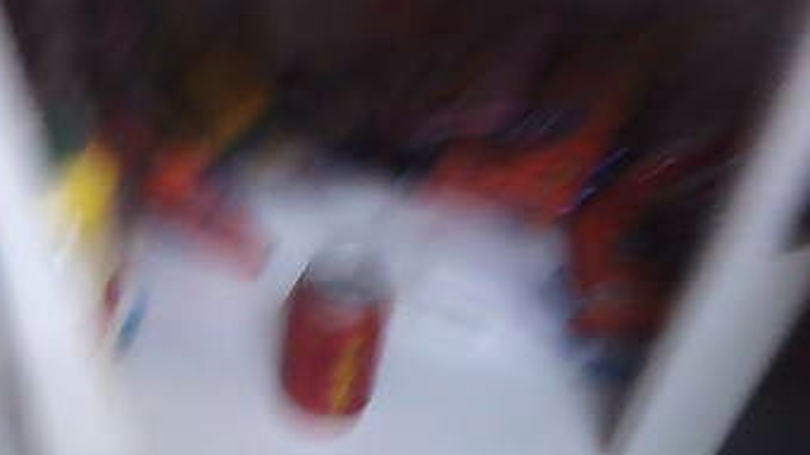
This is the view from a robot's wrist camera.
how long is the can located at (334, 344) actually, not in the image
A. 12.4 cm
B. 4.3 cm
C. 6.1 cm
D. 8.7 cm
A. 12.4 cm
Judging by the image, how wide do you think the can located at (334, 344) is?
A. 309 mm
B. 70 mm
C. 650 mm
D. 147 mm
B. 70 mm
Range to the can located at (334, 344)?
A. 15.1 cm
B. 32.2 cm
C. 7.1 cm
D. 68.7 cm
D. 68.7 cm
